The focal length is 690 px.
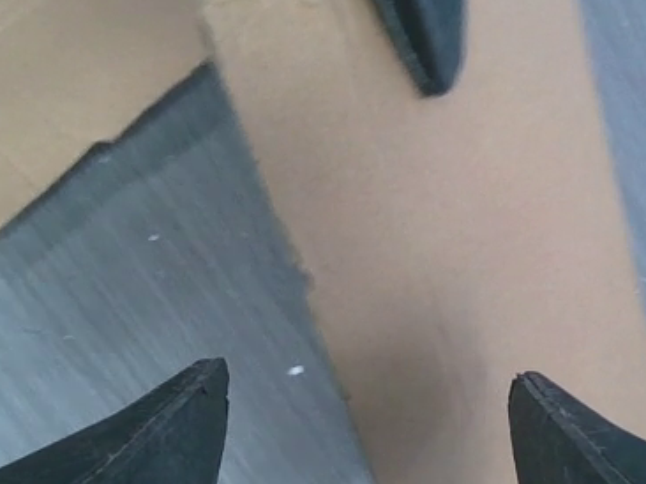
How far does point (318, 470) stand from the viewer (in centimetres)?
29.7

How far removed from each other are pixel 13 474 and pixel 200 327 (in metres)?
0.197

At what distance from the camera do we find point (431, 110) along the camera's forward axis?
150mm

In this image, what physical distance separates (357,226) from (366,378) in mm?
32

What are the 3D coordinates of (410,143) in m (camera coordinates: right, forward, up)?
(0.019, 0.147, 0.020)

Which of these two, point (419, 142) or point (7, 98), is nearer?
point (419, 142)

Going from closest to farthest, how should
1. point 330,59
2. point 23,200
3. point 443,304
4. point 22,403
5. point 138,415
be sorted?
point 138,415 < point 330,59 < point 443,304 < point 23,200 < point 22,403

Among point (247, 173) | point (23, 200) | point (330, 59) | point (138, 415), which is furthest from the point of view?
point (247, 173)

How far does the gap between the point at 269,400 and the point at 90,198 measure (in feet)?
0.352

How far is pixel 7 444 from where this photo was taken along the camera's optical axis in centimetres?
25.9

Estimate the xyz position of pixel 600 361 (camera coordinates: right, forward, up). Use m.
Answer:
(0.084, 0.200, -0.036)

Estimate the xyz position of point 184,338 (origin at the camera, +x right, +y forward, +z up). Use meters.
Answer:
(-0.055, 0.282, -0.039)

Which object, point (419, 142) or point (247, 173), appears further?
point (247, 173)

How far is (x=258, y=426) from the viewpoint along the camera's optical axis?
28.9 cm

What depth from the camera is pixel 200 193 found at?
0.287 metres

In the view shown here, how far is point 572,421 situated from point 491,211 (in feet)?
0.230

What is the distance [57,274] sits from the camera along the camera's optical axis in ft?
0.880

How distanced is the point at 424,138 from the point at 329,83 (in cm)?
2.7

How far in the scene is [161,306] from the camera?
11.01 inches

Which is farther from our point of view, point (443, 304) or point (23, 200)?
point (23, 200)

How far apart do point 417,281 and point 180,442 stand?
0.201ft

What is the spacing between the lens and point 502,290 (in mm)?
168

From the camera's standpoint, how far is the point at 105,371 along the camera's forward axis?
0.271 m
